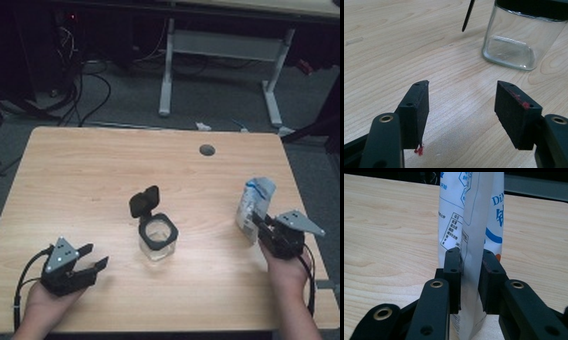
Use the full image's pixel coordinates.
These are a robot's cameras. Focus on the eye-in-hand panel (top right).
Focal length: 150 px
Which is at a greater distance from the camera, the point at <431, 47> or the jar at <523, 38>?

the point at <431, 47>

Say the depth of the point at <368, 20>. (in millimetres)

~235mm

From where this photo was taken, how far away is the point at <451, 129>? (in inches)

~5.2in

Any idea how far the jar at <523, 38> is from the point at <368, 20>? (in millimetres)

~229mm

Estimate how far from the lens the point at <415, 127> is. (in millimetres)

~71mm

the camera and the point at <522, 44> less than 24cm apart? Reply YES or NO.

YES

